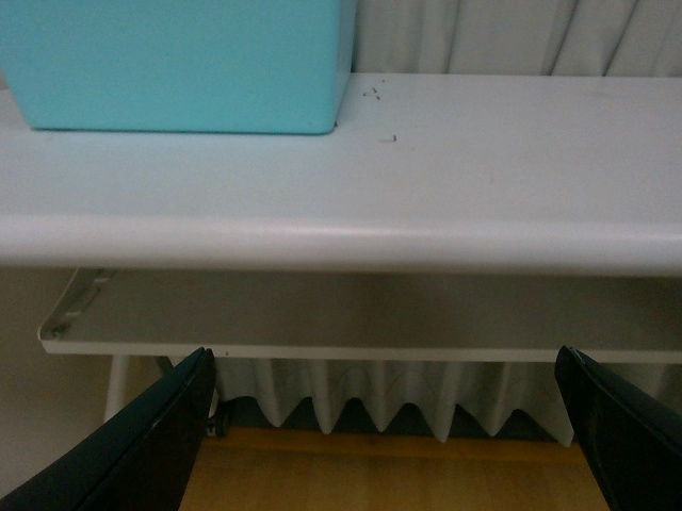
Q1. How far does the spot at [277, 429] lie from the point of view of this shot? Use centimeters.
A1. 88.9 cm

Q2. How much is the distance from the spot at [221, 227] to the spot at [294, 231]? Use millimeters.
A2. 40 mm

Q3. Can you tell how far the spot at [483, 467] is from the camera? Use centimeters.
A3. 84.8 cm

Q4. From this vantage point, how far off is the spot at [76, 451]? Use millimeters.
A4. 67 mm

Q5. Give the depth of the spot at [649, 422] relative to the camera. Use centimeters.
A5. 7.3 cm

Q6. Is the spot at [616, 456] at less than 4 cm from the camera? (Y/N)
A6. N

